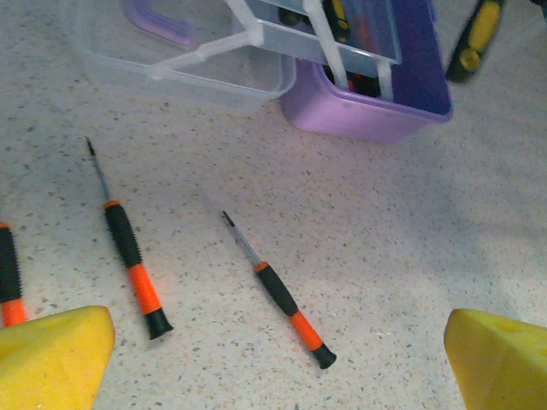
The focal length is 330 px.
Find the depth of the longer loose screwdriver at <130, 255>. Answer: 8.5 inches
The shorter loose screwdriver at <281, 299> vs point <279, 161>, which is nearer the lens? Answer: The shorter loose screwdriver at <281, 299>
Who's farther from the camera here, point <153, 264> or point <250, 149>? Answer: Point <250, 149>
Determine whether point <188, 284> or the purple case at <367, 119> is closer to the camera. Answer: Point <188, 284>
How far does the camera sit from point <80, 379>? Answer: 3.1 inches
